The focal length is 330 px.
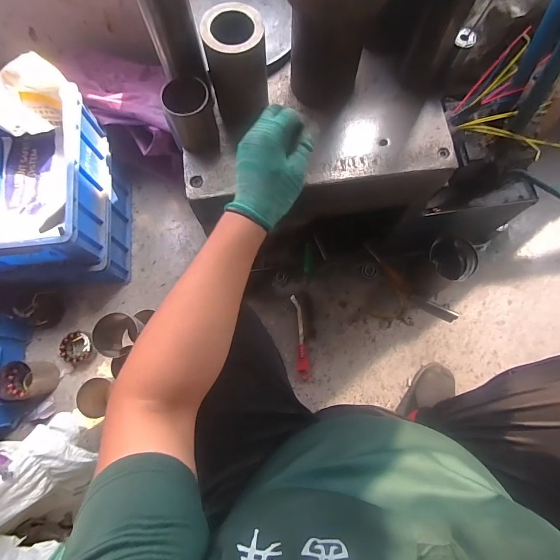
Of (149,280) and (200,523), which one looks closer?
(200,523)

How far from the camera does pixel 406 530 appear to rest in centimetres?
25.3

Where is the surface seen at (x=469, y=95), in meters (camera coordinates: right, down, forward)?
(0.384, -0.372, 0.674)

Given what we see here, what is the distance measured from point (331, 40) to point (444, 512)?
1.945 ft

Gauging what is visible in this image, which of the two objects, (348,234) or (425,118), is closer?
(425,118)

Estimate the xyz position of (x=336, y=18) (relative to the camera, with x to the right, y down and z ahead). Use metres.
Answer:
(0.076, -0.352, 0.459)

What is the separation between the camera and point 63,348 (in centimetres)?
88.9

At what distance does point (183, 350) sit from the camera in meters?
0.349

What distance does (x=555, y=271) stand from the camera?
973 millimetres

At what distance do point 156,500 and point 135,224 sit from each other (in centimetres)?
89.8

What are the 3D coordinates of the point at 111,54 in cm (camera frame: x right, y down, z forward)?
(-51.9, -69.6, 106.8)

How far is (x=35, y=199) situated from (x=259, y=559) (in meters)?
0.971

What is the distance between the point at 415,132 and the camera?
58.4cm

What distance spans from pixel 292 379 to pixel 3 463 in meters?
0.627

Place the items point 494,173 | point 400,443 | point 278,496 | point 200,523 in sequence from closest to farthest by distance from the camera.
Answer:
point 200,523 → point 278,496 → point 400,443 → point 494,173

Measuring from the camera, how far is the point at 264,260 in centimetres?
98.1

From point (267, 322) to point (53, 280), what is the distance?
1.845ft

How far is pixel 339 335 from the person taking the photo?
3.007 feet

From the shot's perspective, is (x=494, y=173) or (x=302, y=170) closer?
(x=302, y=170)

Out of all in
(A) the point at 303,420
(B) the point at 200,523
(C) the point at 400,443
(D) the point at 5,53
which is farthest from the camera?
(D) the point at 5,53

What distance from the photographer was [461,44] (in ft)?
1.791

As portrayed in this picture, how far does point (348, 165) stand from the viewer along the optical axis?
1.861 ft

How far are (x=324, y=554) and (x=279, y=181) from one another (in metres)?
0.342
